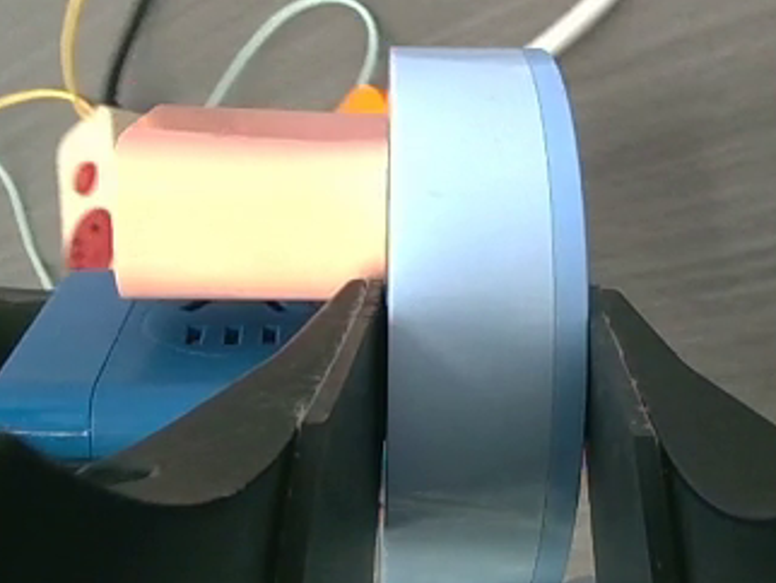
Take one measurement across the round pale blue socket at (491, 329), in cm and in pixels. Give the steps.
Actual size ≈ 2.6 cm
Endpoints: (391, 328), (586, 331)
Size in the image = sqrt((586 - 391)^2 + (331 - 328)^2) = 195 px
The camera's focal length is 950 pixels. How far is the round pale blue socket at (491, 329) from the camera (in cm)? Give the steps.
Depth = focal length * actual size / size in the image = 950 * 2.6 / 195 = 12.7 cm
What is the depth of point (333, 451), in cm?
9.3
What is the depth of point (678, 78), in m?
0.275
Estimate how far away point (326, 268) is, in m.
0.146
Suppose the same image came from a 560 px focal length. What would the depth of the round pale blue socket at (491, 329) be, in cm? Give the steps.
Depth = focal length * actual size / size in the image = 560 * 2.6 / 195 = 7.5 cm
